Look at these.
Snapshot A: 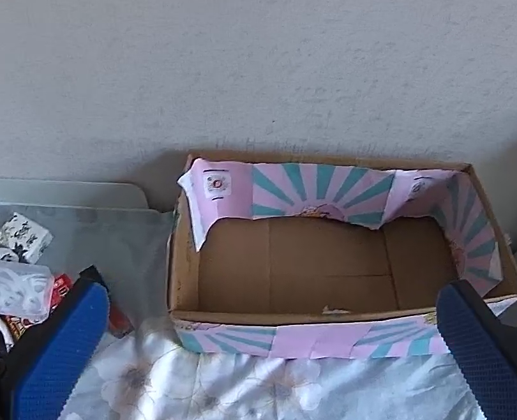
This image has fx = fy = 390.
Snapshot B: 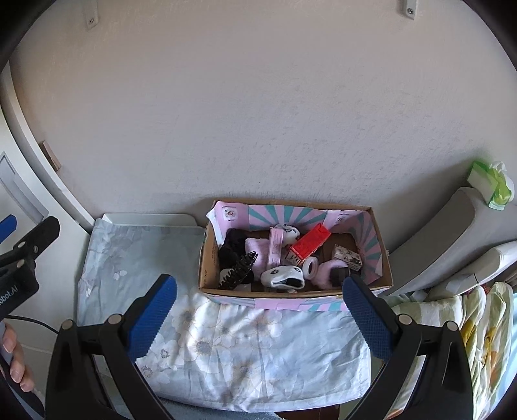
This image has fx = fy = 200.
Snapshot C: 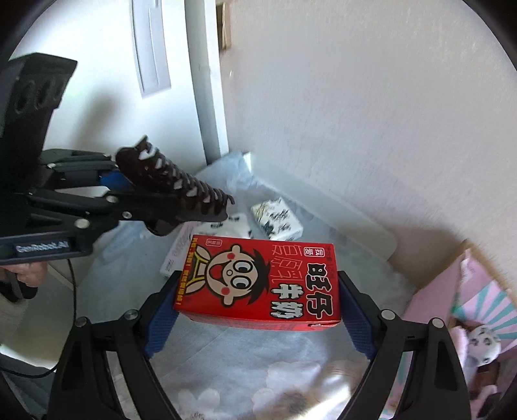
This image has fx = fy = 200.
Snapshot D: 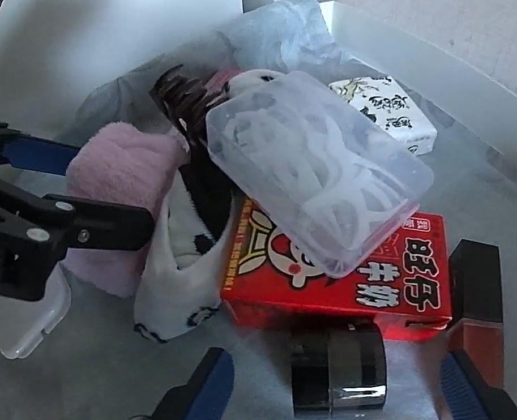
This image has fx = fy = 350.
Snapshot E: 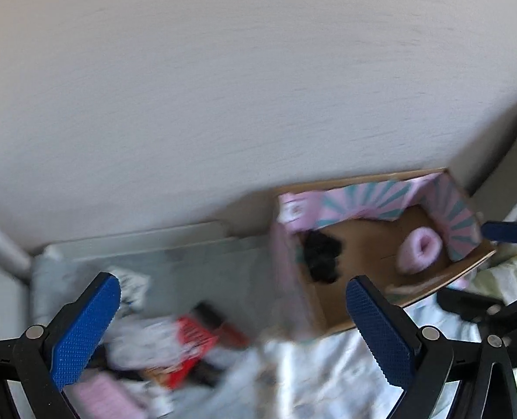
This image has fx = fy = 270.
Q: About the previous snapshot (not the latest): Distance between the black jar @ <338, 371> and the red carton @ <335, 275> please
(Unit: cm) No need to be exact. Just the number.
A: 3
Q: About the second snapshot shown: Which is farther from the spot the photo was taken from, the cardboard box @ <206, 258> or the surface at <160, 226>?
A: surface at <160, 226>
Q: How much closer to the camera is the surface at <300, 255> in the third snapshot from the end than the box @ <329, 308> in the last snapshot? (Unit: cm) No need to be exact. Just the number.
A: 22
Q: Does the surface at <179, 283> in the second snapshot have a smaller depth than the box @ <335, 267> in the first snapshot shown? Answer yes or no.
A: Yes.
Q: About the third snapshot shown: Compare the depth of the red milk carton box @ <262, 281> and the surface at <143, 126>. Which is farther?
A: surface at <143, 126>
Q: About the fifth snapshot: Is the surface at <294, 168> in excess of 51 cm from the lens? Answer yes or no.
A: No.
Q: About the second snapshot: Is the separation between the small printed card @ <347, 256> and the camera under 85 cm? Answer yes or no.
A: Yes.
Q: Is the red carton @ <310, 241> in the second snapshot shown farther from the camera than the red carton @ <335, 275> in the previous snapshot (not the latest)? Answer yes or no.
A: Yes.
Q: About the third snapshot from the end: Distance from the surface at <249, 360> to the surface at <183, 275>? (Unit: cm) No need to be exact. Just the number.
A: 12
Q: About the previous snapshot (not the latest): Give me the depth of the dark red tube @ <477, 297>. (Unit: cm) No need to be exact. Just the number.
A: 12
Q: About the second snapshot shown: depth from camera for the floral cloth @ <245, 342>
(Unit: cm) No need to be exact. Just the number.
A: 30
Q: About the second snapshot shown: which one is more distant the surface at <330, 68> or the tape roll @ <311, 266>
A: tape roll @ <311, 266>
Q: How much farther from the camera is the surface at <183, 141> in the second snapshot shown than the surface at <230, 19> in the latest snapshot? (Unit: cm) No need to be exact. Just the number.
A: 10
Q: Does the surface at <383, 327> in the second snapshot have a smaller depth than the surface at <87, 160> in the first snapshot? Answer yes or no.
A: Yes.
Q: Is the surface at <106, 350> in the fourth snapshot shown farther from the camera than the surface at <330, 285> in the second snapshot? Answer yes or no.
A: No.
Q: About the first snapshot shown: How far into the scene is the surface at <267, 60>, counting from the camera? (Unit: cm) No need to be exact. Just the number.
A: 33
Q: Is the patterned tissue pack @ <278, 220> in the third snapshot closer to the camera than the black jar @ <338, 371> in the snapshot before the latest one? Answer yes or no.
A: No.
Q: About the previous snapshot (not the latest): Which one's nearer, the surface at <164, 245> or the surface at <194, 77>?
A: surface at <164, 245>
